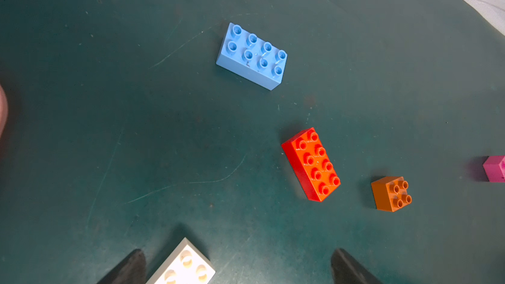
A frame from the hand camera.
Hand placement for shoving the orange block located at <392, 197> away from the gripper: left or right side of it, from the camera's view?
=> Left.
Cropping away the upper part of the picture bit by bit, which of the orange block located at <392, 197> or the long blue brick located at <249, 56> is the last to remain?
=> The orange block.
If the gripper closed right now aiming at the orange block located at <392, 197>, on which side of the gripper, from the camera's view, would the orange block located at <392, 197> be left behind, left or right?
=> Right.
